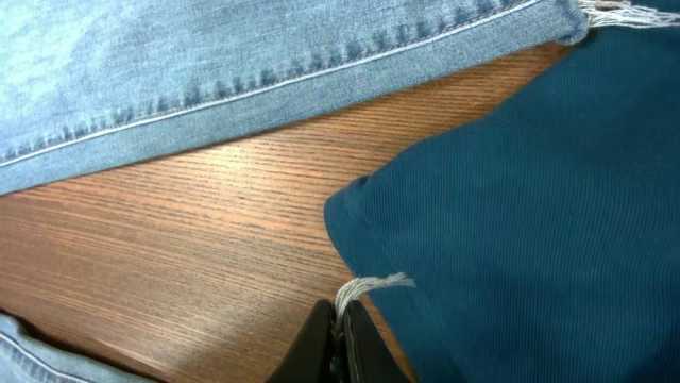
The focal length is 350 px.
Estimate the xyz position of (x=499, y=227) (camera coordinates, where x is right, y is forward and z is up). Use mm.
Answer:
(64, 135, -14)

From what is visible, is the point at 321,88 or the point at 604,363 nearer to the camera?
the point at 604,363

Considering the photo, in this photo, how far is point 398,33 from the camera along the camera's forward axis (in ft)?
0.520

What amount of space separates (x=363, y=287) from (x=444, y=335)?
0.128 feet

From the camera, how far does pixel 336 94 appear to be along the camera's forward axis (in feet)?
0.547

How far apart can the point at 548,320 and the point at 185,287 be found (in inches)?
6.93

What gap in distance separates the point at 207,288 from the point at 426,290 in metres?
0.116

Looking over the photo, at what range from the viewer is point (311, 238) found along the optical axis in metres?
0.169

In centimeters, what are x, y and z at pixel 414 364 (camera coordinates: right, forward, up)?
(3.4, 15.0, -7.6)

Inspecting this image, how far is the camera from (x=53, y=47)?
0.226m

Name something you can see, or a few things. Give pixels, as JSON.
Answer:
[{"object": "frayed hem threads", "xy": [372, 285]}]

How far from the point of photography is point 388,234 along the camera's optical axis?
0.148 m

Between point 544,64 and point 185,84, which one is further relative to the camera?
point 185,84

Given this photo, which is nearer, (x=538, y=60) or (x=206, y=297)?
(x=538, y=60)

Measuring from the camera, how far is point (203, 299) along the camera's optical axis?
18.7cm

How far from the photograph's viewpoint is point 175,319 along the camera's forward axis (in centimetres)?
19.3

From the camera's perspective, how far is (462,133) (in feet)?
0.452

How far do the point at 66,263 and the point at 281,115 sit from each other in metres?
0.174
